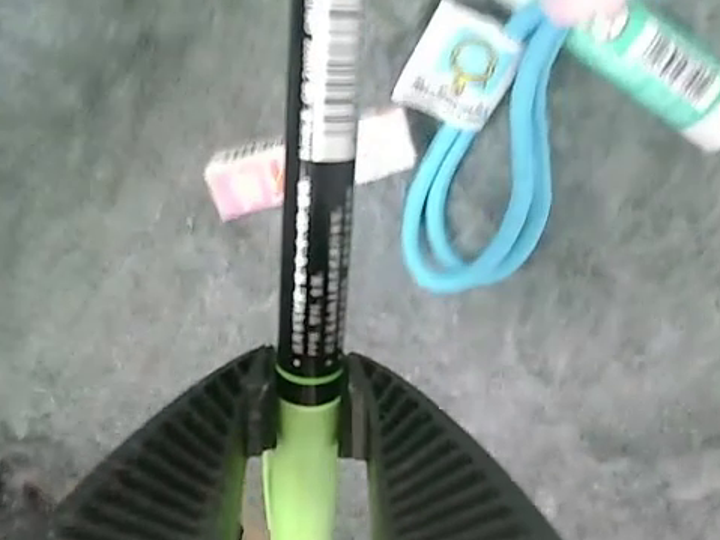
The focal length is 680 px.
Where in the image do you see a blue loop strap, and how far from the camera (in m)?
(492,205), 0.214 m

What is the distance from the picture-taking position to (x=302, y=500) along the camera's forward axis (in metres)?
0.130

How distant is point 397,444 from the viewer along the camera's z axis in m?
0.105

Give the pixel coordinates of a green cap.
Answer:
(304, 491)

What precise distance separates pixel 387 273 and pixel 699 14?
0.386ft

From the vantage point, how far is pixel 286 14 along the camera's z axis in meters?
0.190

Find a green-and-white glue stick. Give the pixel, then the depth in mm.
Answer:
(660, 53), 186 mm

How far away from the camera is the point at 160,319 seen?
0.755ft

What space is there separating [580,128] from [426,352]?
0.089m

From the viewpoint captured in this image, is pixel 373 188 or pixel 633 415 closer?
pixel 373 188

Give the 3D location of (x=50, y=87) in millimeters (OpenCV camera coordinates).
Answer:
(-90, -53, 198)

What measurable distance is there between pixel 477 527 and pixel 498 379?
0.515ft

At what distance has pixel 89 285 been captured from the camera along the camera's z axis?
22.5cm

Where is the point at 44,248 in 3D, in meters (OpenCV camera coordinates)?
(-0.102, -0.007, 0.219)

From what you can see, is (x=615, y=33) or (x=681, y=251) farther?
(x=681, y=251)

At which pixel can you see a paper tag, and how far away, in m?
(463, 72), 0.193 m

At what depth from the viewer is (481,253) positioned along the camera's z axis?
220mm

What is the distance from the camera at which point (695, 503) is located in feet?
0.871

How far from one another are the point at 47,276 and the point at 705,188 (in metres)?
0.212

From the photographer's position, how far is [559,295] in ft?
0.744
